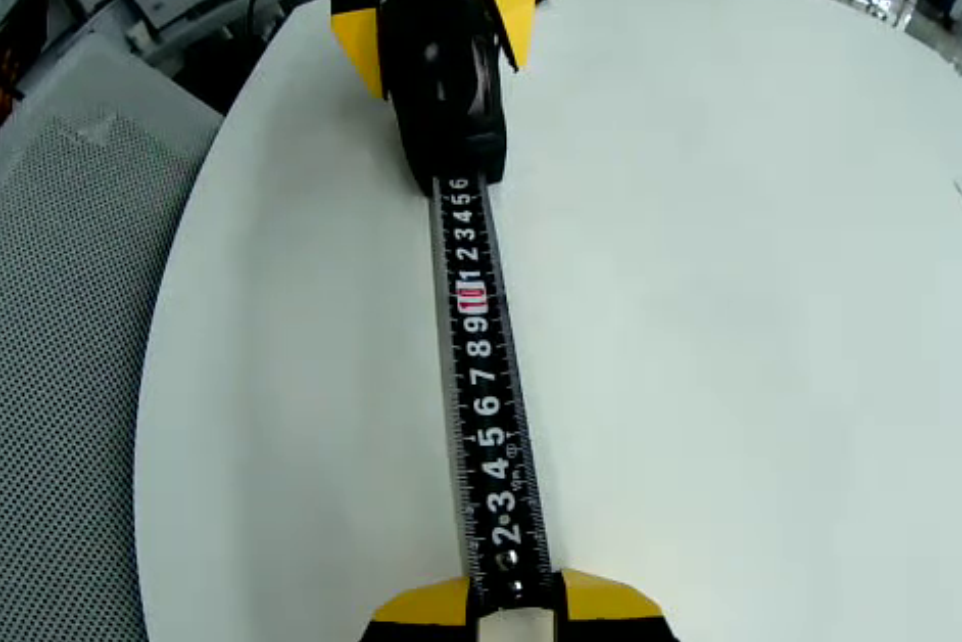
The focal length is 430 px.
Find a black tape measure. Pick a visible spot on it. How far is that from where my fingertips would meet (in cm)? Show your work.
Where the fingertips would meet: at (532, 573), depth ≈ 12.5 cm
Black tape measure: at (499, 501), depth ≈ 12.2 cm
Ahead = object depth - fingertip depth = 12.2 - 12.5 = -0.3 cm
Right of the fingertips ≈ -1.0 cm
Down from the fingertips ≈ -2.5 cm
Straight-line distance = √(ahead² + right² + down²) = √((-0.3)² + (-1.0)² + (-2.5)²) = 2.7 cm
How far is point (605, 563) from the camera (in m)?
0.13
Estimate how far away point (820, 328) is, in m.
0.15
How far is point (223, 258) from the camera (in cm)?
17.9
